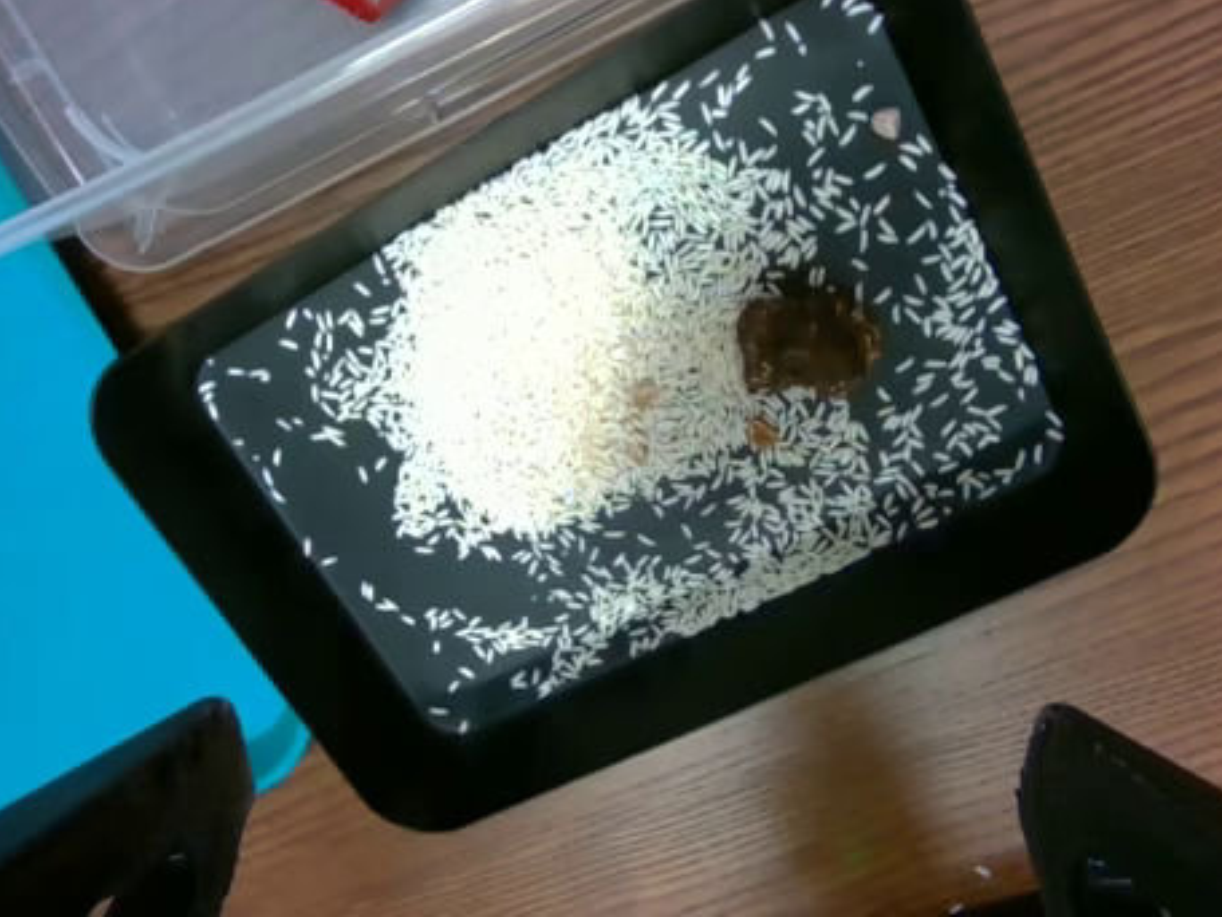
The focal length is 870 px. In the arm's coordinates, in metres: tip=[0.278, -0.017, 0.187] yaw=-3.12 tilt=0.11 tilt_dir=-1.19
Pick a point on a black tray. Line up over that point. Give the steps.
Black tray: pixel (438, 778)
Going straight down, the gripper lands at: (658, 350)
Error right in the picture ≈ -0.077 m
Error up in the picture ≈ -0.157 m
Picture right, in the arm's axes = (cos(yaw), sin(yaw)) = (cos(-3.12), sin(-3.12)) = (-1.000, -0.022)
Picture up, in the arm's axes = (-sin(yaw), cos(yaw)) = (0.022, -1.000)
Move = error right × picture right + error up × picture up = -0.077 × (-1.000, -0.022) + (-0.157) × (0.022, -1.000) = (0.074, 0.159) m
New position = tip + move = (0.278, -0.017) + (0.074, 0.159) = (0.352, 0.142) m
Distance to move = √(0.074² + 0.159²) = 0.175 m
Lined up already (within 0.02 m)? 0.175 ≥ 0.02, so no
